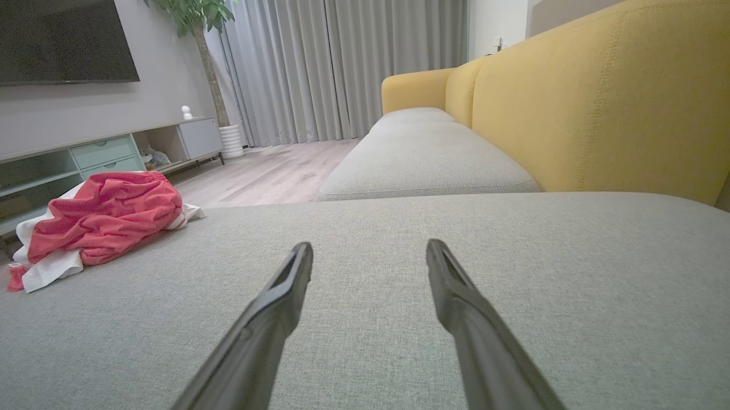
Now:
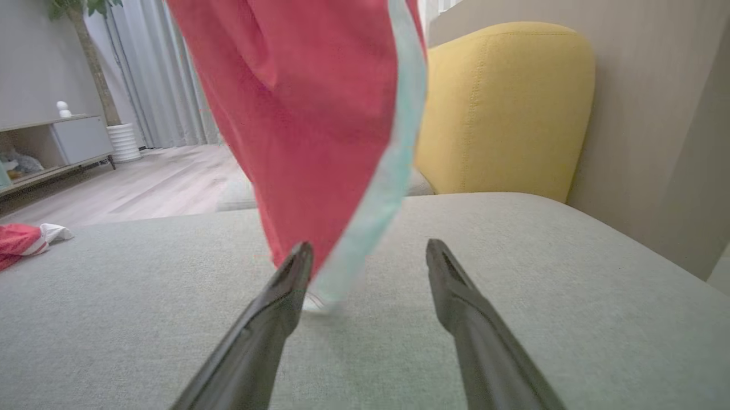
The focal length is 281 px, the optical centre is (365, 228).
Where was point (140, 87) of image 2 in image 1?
[245, 93]
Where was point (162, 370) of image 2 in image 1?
[297, 339]
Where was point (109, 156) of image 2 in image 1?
[220, 153]
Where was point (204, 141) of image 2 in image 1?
[295, 140]
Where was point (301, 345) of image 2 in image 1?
[429, 335]
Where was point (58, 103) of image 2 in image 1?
[183, 108]
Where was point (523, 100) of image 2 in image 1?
[668, 84]
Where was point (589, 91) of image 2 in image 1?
out of view
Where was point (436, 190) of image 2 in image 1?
[543, 188]
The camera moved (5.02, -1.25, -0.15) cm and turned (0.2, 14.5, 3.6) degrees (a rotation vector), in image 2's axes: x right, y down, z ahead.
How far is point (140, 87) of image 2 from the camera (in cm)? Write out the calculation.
Same point in image 1: (245, 93)
Lens distortion: small
Without the rotation = (245, 93) rotated by (-0.2, -14.5, -3.6) degrees = (138, 84)
Parallax in y = 84 - 87 = -3 px, too small to triangulate
Depth by eye ≈ 324.4 cm
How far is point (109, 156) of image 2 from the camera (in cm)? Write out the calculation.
Same point in image 1: (220, 153)
Lens distortion: too large to triangulate
Depth by eye ≈ 256.5 cm
